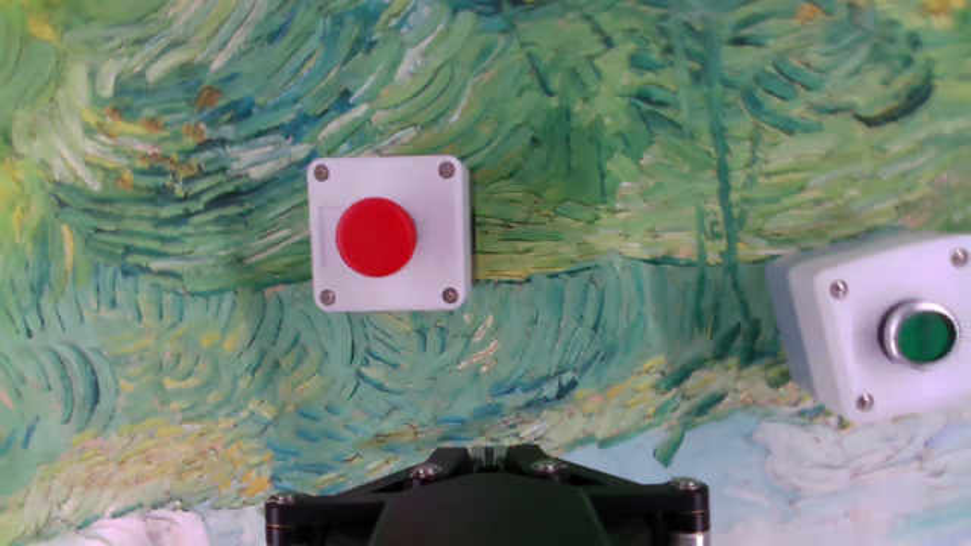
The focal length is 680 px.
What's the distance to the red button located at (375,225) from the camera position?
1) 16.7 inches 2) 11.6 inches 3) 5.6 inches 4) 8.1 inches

2

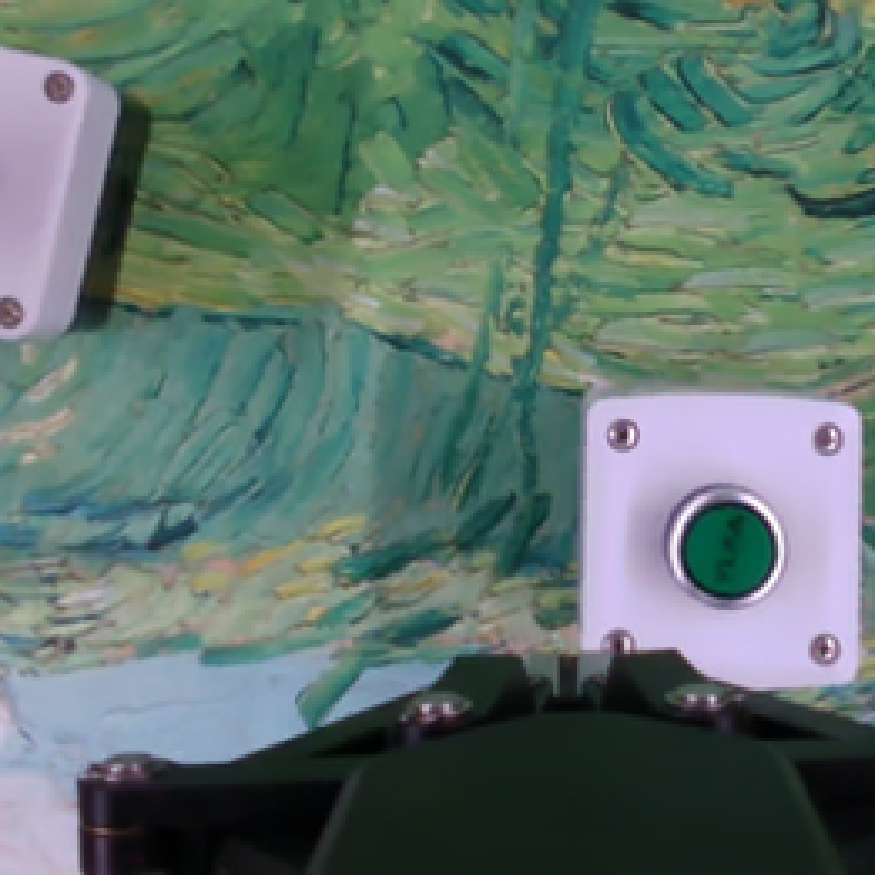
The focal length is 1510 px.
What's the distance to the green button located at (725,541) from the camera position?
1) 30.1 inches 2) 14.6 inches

2

